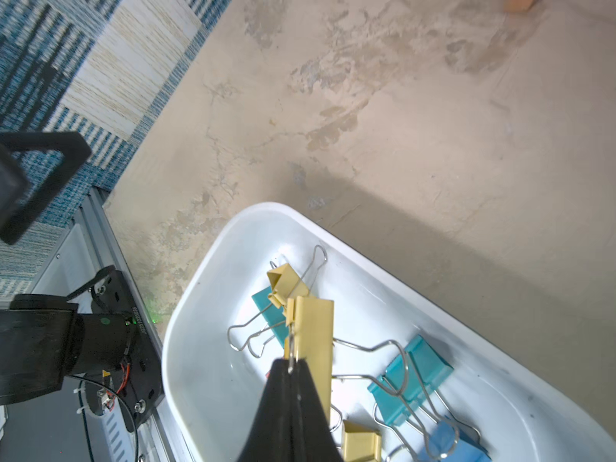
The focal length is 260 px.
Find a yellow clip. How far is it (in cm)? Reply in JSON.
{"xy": [361, 440], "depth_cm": 17.3}
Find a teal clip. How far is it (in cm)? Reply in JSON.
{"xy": [436, 369], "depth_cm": 15.9}
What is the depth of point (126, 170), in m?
0.47
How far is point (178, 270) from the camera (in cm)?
34.1
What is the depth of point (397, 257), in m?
0.21
